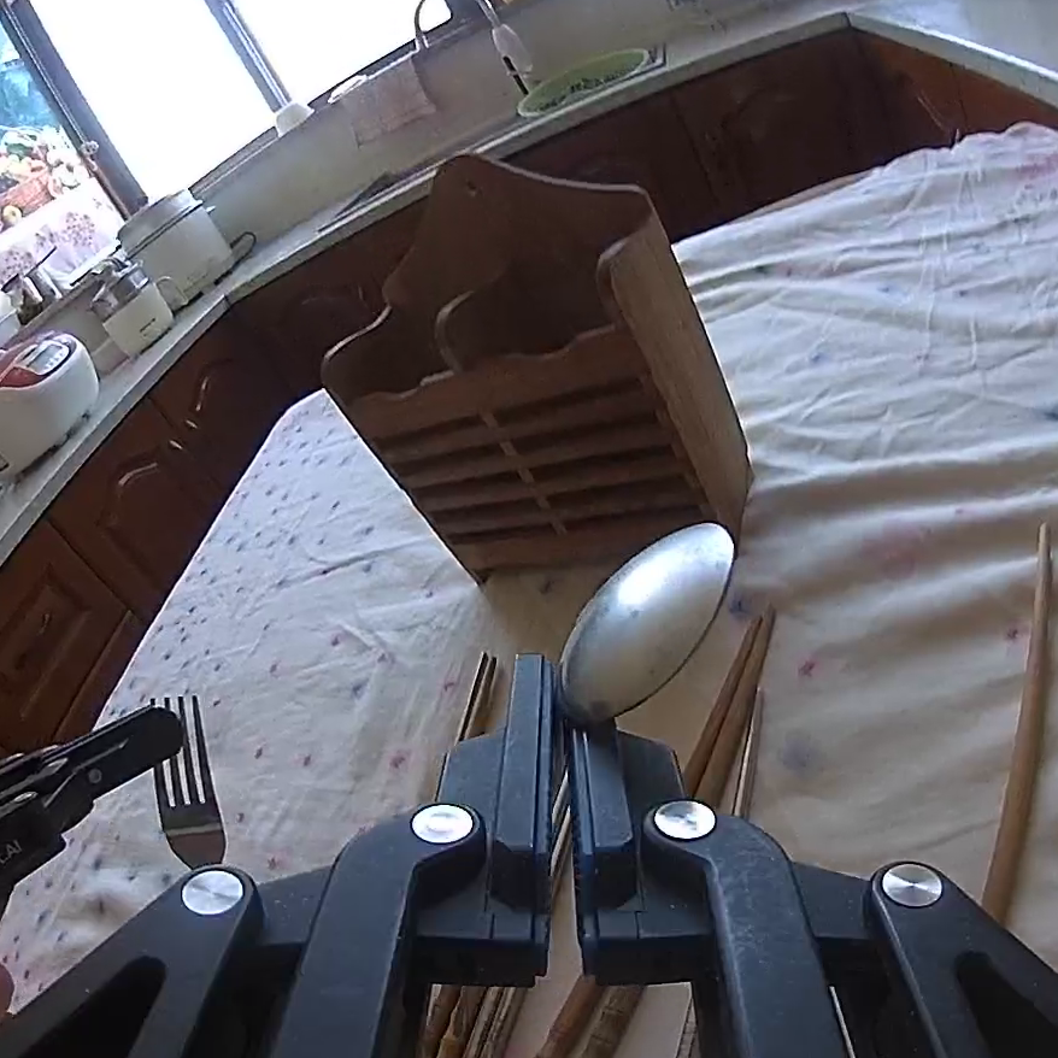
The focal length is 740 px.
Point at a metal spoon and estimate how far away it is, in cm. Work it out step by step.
Pixel: (636, 633)
Opposite edges: (565, 710), (727, 532)
Apparent size = sqrt((727 - 565)**2 + (710 - 532)**2) = 241 px
True size ~ 3.7 cm
Distance = focal length * true size / apparent size = 740 * 3.7 / 241 = 11.4 cm
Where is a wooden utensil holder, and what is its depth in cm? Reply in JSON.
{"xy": [535, 382], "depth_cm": 27.5}
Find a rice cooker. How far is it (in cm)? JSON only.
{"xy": [21, 404], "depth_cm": 111.1}
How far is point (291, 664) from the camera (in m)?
0.396
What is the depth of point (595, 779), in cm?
9.2
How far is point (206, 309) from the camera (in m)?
1.513
